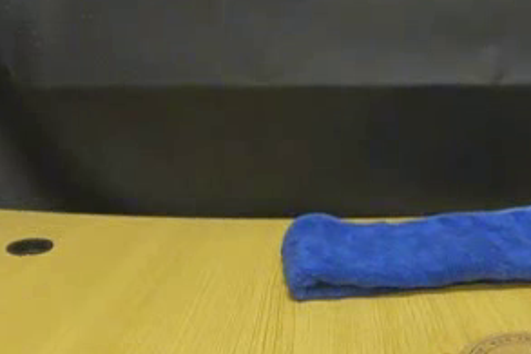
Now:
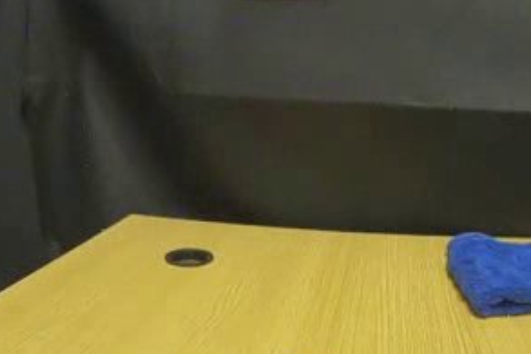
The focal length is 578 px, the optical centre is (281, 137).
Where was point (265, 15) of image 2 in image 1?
[107, 4]
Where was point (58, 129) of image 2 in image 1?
out of view
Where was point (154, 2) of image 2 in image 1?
out of view
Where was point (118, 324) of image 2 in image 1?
out of view
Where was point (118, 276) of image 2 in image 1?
out of view
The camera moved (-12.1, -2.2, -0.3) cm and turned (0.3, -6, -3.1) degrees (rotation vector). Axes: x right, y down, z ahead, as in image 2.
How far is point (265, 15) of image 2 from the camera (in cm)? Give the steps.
In image 1: (107, 4)
Lens distortion: too large to triangulate
Estimated depth: about 75.9 cm
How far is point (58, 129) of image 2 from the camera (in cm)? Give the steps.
In image 1: out of view, so can't triangulate
Estimated depth: about 84.3 cm
